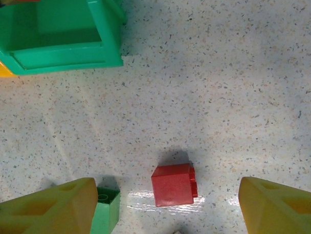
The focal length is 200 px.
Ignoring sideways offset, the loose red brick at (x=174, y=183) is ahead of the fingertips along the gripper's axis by 78 mm.
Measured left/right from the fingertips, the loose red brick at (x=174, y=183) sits 8 mm to the right.
